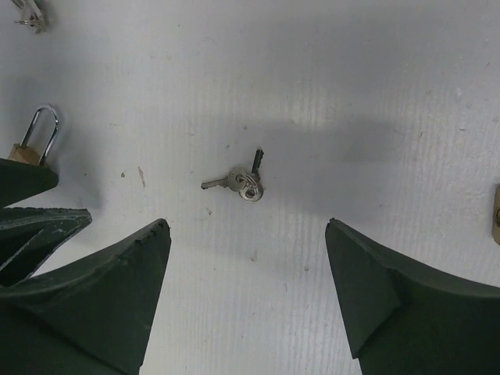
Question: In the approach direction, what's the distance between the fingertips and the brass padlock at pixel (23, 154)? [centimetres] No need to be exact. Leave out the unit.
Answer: 9

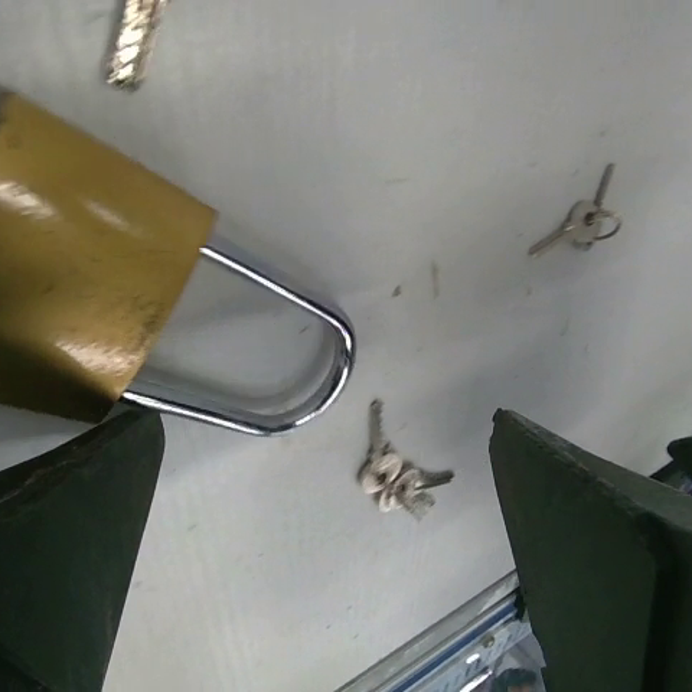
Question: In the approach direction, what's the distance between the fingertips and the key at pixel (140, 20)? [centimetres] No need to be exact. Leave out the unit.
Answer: 4

